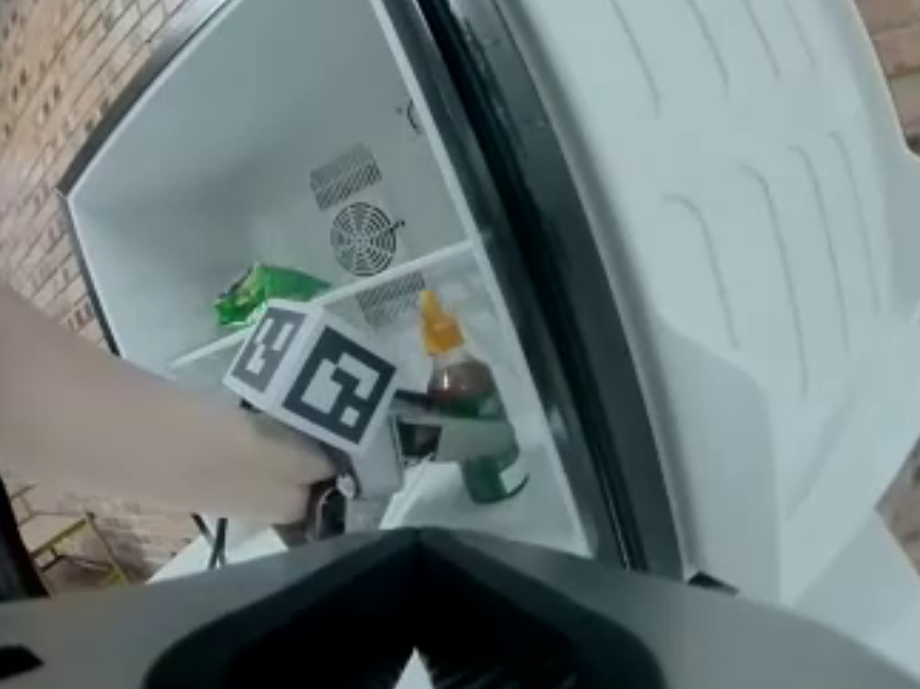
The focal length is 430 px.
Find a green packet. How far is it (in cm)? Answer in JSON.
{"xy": [260, 286], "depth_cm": 42.1}
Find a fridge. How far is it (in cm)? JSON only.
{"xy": [551, 72], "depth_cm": 14.2}
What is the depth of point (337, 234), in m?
0.47
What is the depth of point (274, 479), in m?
0.23
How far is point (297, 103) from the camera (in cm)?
37.5
